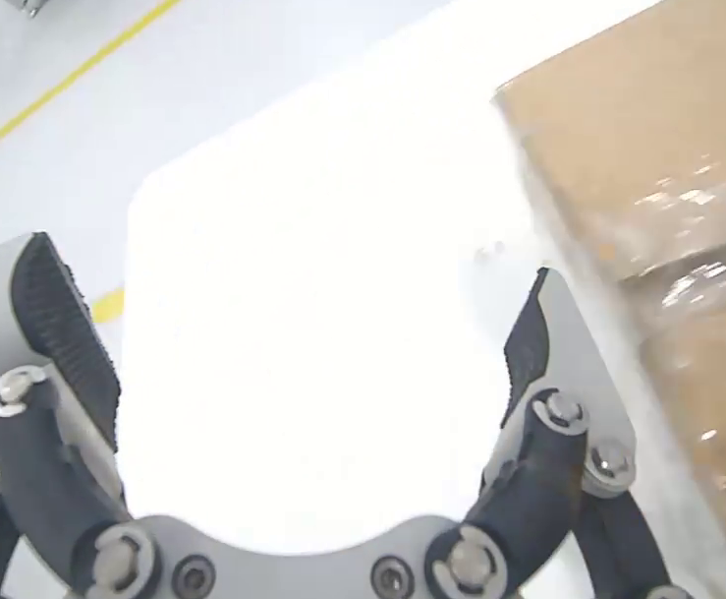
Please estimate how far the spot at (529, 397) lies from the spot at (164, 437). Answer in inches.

~17.4 inches

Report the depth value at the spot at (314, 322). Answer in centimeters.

I'd estimate 42.5 centimeters.

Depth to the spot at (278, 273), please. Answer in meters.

Approximately 0.457 meters.

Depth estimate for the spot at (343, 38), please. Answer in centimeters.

Close to 137.6 centimeters.

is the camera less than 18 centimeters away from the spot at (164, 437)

No

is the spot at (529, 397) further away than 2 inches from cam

Yes

